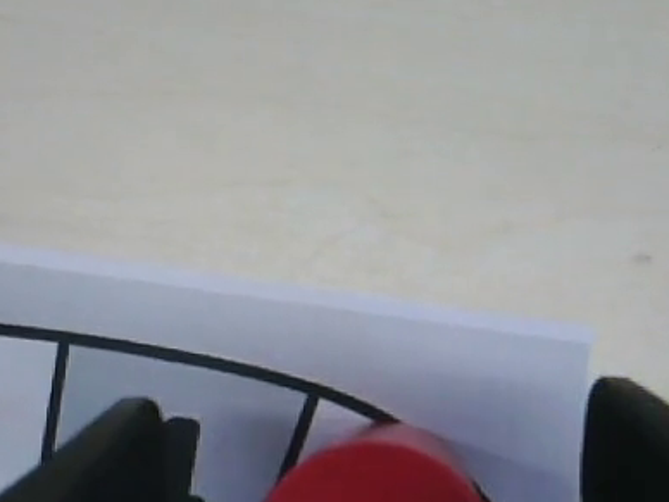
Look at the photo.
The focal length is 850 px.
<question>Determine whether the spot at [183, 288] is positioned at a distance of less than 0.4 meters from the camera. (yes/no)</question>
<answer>yes</answer>
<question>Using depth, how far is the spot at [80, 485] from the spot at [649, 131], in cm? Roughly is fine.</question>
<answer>About 13 centimeters apart.</answer>
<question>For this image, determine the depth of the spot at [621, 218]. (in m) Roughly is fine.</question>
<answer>Estimated at 0.17 meters.</answer>
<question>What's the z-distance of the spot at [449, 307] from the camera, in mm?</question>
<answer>Approximately 165 millimeters.</answer>
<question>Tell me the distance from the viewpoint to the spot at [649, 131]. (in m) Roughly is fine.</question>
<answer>Roughly 0.17 meters.</answer>
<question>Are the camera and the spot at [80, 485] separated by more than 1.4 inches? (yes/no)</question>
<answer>yes</answer>
